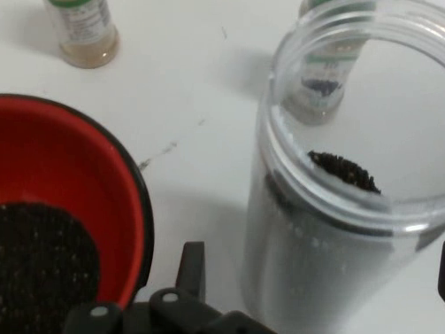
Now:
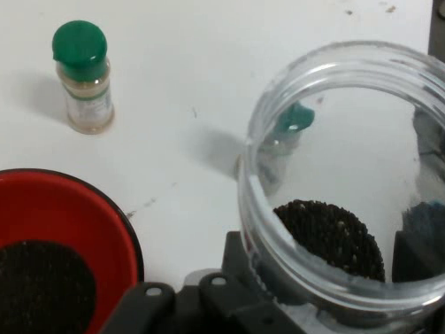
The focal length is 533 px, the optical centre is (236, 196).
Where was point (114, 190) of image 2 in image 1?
[122, 136]
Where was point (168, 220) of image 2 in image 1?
[195, 169]
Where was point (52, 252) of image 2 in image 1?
[39, 216]
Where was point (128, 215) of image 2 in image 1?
[141, 166]
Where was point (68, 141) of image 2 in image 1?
[62, 79]
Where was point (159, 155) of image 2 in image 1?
[180, 88]
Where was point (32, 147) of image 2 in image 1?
[16, 89]
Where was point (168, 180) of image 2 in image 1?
[193, 118]
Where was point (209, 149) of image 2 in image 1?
[245, 76]
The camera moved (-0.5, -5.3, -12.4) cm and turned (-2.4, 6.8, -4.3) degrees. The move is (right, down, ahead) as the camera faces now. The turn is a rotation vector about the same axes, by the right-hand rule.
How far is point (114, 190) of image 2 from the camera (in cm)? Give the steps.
Same point in image 1: (122, 136)
Lens distortion: small
Without the rotation = (122, 136) rotated by (2.4, -6.8, 4.3) degrees = (59, 100)
Parallax in y = 100 - 190 = -90 px
Pixels from centre = 100 - 196 = -96 px
Depth = (focal length * move down - pixels from centre * move ahead) / parallax = (533 * (-5.3) - (-96) * (-12.4)) / (-90) = (-2824.9 - 1190.4) / (-90) = -4015.3 / (-90) = 44.6 cm
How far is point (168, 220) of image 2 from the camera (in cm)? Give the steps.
Same point in image 1: (195, 169)
Lens distortion: small
Without the rotation = (195, 169) rotated by (2.4, -6.8, 4.3) degrees = (133, 140)
Parallax in y = 140 - 220 = -80 px
Pixels from centre = 140 - 196 = -56 px
Depth = (focal length * move down - pixels from centre * move ahead) / parallax = (533 * (-5.3) - (-56) * (-12.4)) / (-80) = (-2824.9 - 694.4) / (-80) = -3519.3 / (-80) = 44.0 cm
